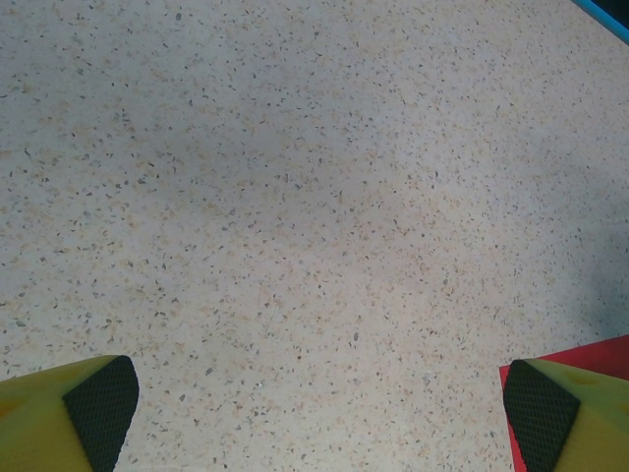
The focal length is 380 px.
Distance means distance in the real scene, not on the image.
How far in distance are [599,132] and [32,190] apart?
0.492 m

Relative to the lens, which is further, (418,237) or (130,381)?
(418,237)

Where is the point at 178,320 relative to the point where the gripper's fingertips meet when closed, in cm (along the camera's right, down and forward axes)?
(-7.7, 1.3, 11.9)

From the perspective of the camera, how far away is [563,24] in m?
0.401

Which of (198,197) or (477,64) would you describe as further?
(477,64)

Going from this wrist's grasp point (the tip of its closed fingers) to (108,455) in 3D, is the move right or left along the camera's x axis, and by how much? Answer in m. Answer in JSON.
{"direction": "left", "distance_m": 0.047}

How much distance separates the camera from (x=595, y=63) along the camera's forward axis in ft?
1.350

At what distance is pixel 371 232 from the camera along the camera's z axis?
26.9 centimetres

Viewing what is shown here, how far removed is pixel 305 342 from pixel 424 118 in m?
0.196

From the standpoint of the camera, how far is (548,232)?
1.119ft

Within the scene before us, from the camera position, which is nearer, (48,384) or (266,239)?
(48,384)

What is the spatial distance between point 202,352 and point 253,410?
45mm

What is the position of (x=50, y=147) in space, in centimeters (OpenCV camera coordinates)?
(-14.0, -4.6, 20.1)

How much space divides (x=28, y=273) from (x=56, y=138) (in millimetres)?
73

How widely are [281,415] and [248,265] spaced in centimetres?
9.1

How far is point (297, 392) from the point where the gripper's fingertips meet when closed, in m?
0.152

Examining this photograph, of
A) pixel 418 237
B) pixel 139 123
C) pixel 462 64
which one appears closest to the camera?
pixel 139 123

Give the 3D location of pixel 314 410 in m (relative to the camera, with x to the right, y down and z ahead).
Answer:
(0.000, 0.108, 0.234)

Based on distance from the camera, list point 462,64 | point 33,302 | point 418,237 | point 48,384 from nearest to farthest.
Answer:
point 48,384 < point 33,302 < point 418,237 < point 462,64

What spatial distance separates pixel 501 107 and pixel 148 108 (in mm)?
294

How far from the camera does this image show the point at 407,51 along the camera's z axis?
0.308 m

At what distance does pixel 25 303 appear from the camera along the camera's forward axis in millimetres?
186

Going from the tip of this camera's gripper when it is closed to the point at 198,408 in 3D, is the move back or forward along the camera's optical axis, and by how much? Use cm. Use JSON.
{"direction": "forward", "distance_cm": 11.6}

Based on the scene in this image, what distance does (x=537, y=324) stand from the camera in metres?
0.318

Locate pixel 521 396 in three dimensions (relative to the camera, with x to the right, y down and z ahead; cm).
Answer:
(4.7, 3.7, 8.7)

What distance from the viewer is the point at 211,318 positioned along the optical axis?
219mm

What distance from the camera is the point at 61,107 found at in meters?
0.206
